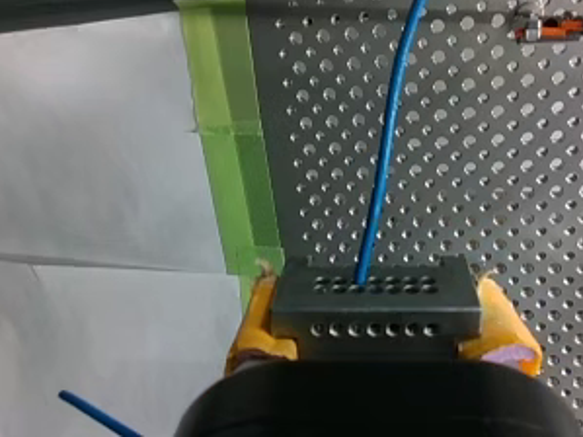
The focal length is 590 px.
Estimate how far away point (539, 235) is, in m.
0.440
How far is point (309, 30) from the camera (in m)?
0.414
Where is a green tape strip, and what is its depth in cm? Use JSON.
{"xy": [215, 20], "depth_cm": 42.2}
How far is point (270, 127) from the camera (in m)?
0.442
